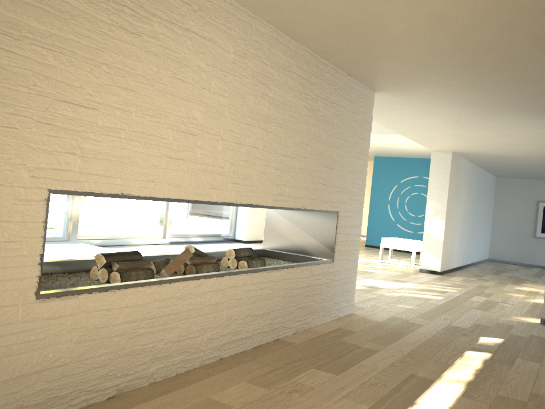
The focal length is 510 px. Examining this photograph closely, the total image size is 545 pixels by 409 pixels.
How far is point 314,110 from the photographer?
3.54m

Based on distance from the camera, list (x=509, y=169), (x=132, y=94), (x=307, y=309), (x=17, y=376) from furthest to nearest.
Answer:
(x=509, y=169)
(x=307, y=309)
(x=132, y=94)
(x=17, y=376)

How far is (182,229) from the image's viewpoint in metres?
8.83

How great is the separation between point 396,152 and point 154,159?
932cm

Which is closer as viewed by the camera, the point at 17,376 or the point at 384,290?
the point at 17,376

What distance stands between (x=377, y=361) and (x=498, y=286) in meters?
4.90

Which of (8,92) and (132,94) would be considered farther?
(132,94)

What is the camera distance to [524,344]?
3983 mm

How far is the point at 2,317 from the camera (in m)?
1.75

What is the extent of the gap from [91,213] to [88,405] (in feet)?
17.4

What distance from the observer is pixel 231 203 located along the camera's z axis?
284 centimetres

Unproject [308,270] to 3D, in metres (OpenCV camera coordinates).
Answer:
(0.26, 0.48, 3.68)

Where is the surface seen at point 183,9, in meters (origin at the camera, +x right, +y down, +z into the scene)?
(-0.42, -0.91, 2.36)

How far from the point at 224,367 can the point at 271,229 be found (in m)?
1.77

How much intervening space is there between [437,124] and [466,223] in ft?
13.9

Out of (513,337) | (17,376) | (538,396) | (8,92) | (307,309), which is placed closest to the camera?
(8,92)

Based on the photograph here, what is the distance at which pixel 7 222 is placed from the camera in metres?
1.74

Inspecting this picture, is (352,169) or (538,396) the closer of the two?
(538,396)

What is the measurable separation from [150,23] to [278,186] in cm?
135

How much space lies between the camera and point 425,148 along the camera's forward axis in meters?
9.84

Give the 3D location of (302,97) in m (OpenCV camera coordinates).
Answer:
(0.20, -0.71, 3.38)

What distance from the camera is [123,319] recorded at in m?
2.22

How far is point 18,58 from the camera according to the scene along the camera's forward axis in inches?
67.5
